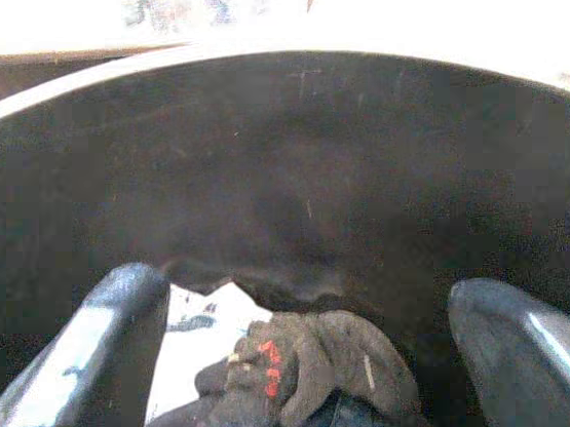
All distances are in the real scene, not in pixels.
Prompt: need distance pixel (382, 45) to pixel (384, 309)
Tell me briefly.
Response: 16.7 cm or so.

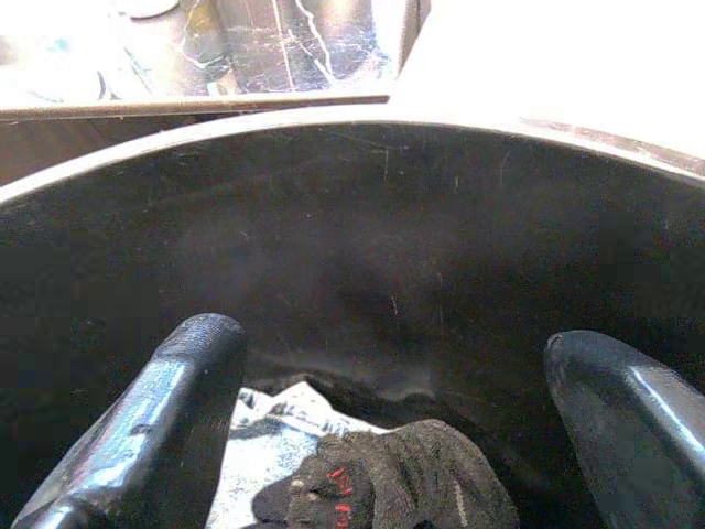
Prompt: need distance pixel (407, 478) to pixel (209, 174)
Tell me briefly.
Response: 13.4 cm or so.

